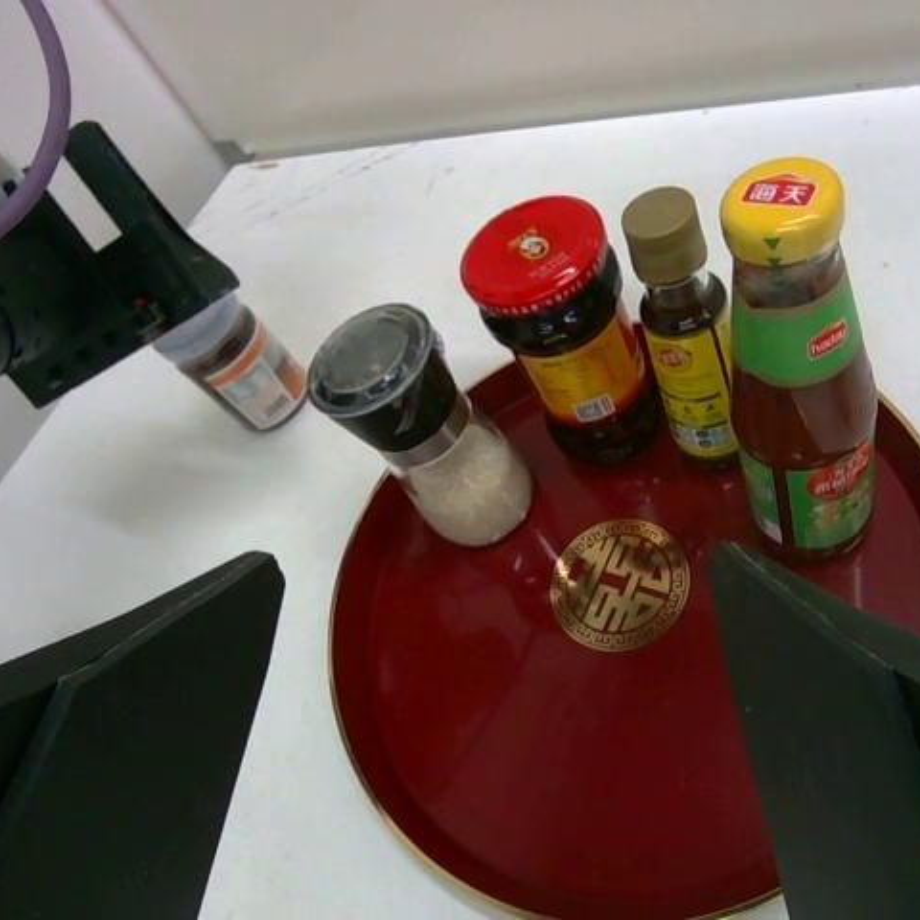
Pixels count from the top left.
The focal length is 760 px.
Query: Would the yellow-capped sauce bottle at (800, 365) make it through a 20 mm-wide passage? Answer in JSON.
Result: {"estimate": false}
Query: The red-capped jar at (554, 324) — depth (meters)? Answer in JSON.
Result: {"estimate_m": 0.32}
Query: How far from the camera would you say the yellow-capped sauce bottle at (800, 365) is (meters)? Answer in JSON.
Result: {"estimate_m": 0.24}
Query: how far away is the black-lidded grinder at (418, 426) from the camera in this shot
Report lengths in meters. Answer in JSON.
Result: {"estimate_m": 0.33}
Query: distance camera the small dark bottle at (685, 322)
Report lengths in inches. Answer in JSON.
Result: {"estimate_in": 12}
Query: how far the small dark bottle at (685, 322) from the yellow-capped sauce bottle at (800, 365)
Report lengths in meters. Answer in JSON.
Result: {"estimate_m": 0.08}
